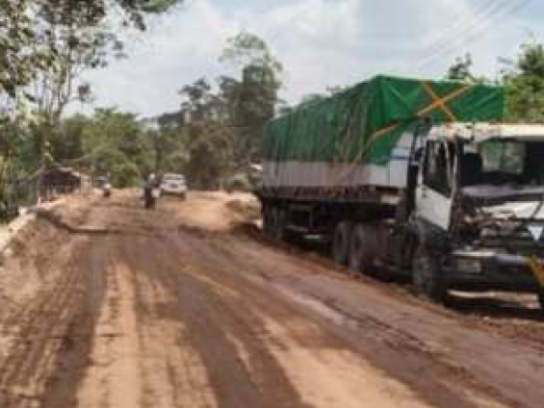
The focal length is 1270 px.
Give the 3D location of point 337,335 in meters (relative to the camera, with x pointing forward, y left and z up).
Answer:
(13.72, -0.71, -1.42)

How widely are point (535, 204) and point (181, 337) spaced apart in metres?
6.26

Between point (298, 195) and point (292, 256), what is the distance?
3.11m

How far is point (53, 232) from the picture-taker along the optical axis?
119ft

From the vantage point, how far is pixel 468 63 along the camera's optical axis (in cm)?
5554

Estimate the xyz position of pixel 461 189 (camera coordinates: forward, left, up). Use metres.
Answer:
(17.91, -2.68, 0.21)

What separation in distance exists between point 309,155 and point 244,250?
2.99 metres

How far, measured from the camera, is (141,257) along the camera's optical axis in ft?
85.6

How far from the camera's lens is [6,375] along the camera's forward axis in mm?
11010

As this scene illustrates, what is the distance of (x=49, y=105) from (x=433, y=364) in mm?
39963

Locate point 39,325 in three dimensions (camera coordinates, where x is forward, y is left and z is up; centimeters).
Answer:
(1453, 264, -138)

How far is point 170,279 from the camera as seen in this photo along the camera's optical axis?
67.5 feet

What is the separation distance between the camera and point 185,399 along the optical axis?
381 inches

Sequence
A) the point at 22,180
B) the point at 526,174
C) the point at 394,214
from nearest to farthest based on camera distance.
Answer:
the point at 526,174 → the point at 394,214 → the point at 22,180

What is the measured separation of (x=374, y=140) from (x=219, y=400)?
1428 centimetres

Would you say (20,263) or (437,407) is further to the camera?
(20,263)

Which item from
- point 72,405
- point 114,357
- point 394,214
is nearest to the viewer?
point 72,405

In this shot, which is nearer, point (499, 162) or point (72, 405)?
point (72, 405)

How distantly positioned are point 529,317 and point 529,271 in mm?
891

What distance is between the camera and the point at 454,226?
17863 mm

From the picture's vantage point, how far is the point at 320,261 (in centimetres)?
2711

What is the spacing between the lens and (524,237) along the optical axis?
1737 cm

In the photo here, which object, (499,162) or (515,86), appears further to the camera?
(515,86)
